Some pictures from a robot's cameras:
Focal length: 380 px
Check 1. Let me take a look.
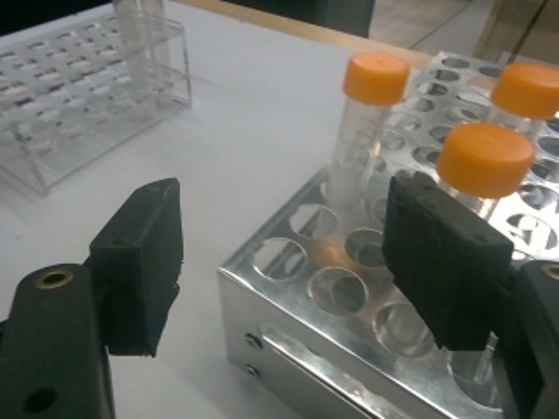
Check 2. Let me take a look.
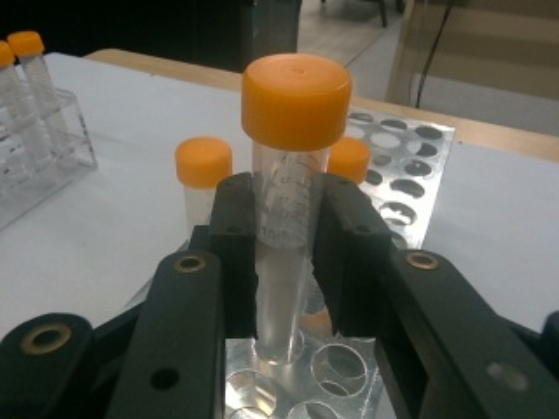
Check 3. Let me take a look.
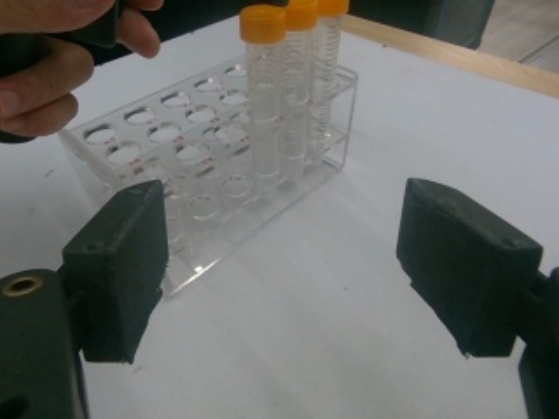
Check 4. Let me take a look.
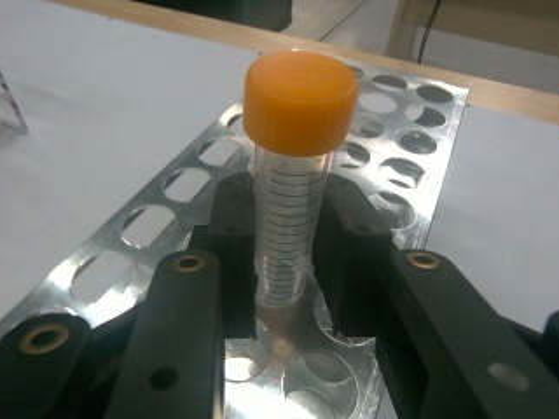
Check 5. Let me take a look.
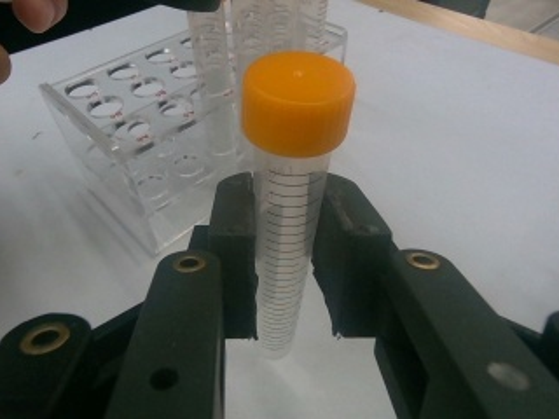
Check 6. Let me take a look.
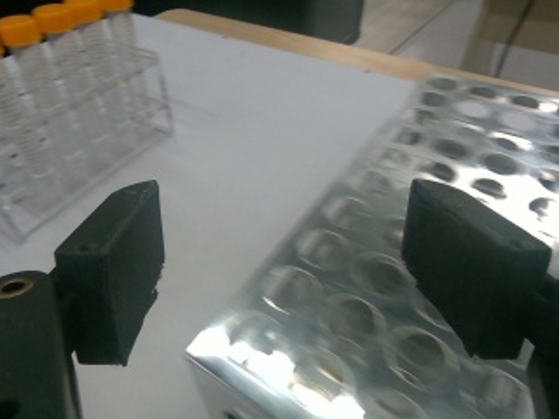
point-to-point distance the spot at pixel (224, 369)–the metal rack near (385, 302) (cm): 6
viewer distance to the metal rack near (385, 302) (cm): 14
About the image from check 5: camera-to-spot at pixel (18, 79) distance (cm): 33
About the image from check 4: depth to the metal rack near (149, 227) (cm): 13
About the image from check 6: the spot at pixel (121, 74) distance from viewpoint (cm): 27
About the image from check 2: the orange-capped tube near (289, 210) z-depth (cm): 8
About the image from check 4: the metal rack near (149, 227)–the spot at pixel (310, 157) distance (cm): 8
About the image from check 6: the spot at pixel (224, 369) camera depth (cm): 12
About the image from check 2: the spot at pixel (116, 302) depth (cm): 24
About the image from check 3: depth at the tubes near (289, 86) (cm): 21
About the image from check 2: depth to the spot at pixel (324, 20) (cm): 330
